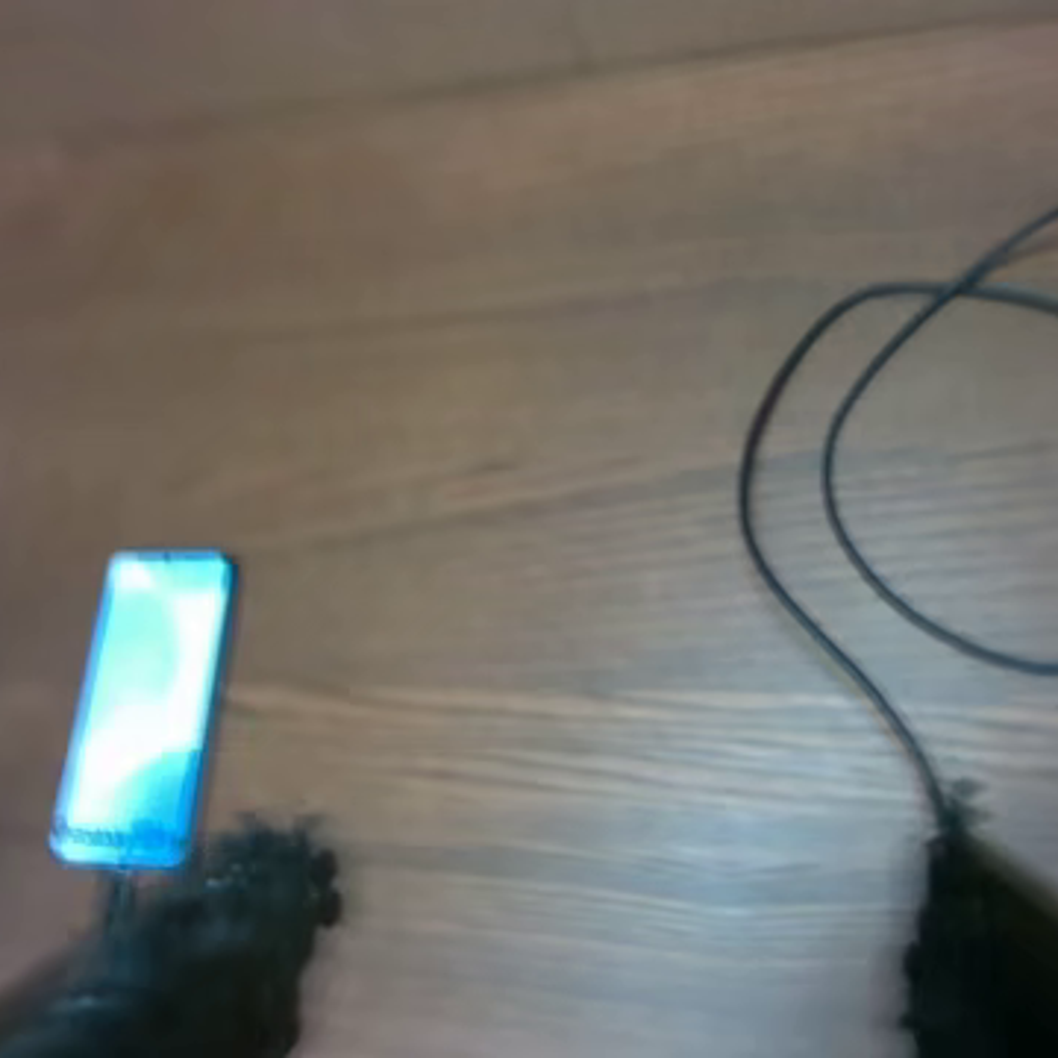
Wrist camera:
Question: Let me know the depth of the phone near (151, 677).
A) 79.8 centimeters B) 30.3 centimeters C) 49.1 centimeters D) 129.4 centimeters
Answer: C)

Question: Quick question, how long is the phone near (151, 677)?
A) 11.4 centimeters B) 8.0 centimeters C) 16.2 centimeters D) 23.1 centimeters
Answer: C)

